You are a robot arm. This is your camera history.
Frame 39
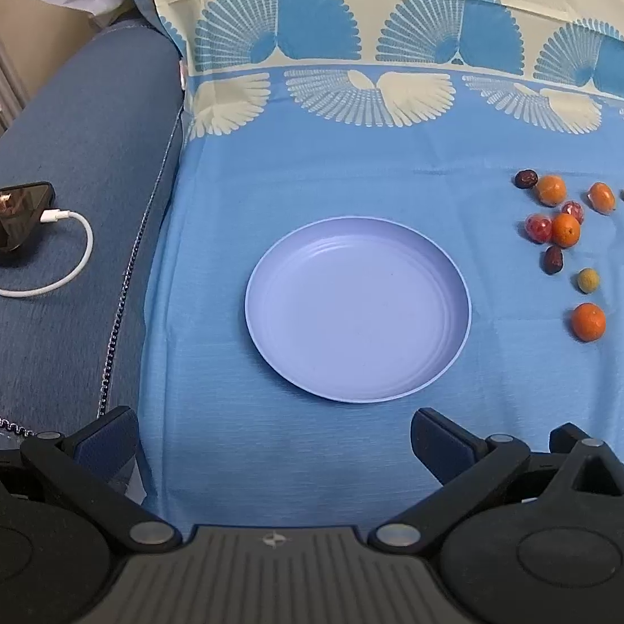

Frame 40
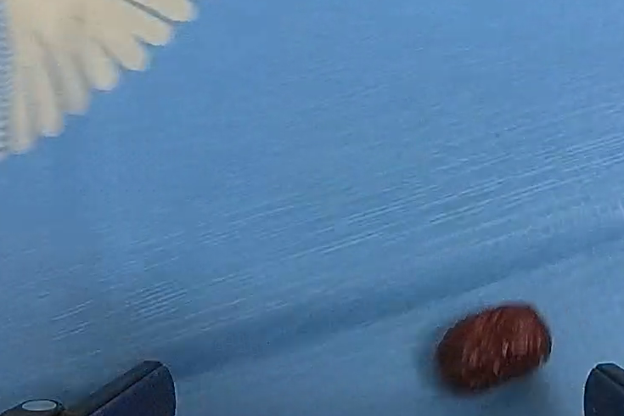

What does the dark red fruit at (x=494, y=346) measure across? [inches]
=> 0.9 inches
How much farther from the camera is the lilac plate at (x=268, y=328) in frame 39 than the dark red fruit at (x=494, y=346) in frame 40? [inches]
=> 7.9 inches
